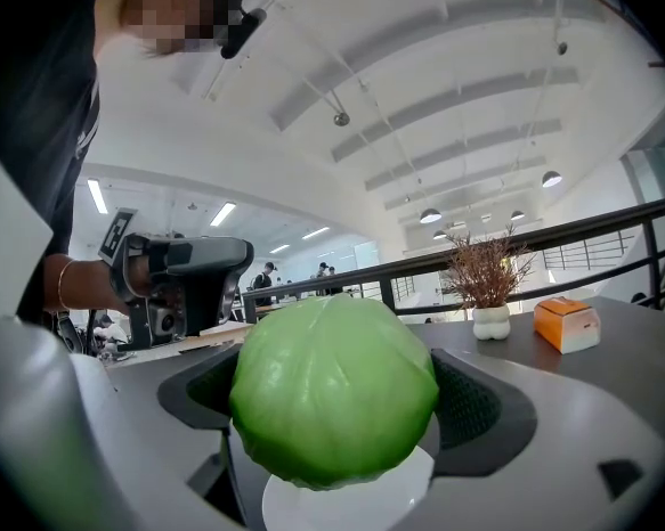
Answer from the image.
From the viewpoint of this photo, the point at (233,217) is 16.5 ft away.
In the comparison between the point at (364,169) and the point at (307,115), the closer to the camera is the point at (307,115).
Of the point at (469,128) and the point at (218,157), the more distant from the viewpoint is the point at (469,128).
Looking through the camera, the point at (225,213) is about 11.1 ft away.
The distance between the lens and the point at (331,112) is 7.7 ft.
